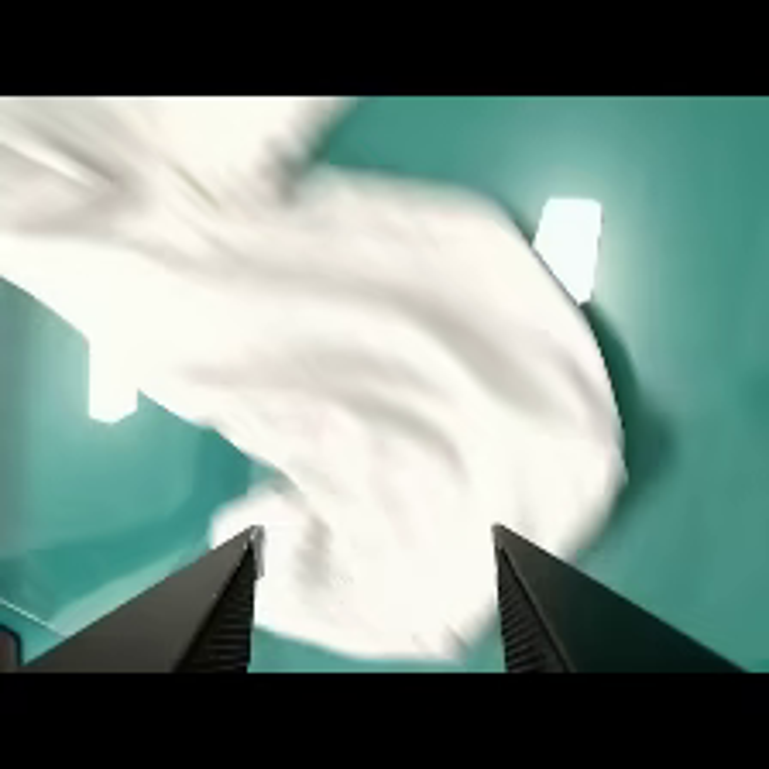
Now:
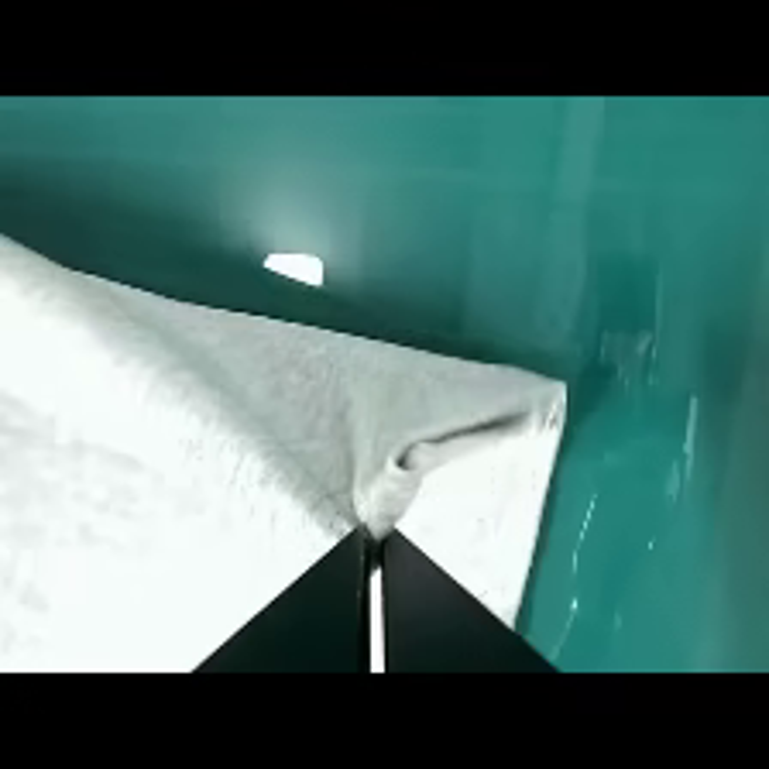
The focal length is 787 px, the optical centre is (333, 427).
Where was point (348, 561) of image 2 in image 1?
on the gripper
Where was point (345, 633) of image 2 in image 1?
on the gripper
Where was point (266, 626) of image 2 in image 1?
on the gripper
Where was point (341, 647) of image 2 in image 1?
on the gripper
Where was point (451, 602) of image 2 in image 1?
on the gripper
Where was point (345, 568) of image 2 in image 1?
on the gripper
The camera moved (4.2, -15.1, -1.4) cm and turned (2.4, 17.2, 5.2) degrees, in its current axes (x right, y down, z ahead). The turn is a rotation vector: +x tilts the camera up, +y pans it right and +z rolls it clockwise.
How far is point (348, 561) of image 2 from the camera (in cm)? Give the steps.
Same point in image 1: it moves with the camera, so can't triangulate
Estimated depth ≈ 14.5 cm
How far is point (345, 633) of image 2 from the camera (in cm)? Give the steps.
Same point in image 1: it moves with the camera, so can't triangulate
Estimated depth ≈ 12.3 cm
